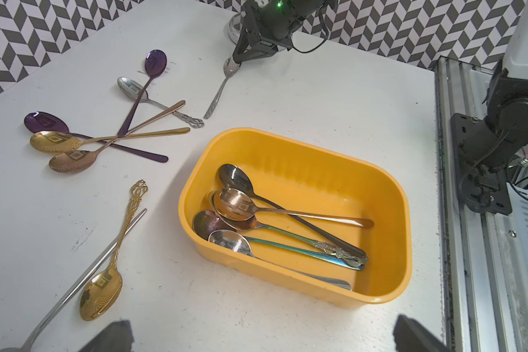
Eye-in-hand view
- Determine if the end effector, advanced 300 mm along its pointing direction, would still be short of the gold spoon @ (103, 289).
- nope
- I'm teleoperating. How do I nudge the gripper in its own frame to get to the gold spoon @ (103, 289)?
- The hand-frame displacement from the fingertips to the gold spoon @ (103, 289) is 0.145 m left, 0.142 m down and 0.135 m forward.
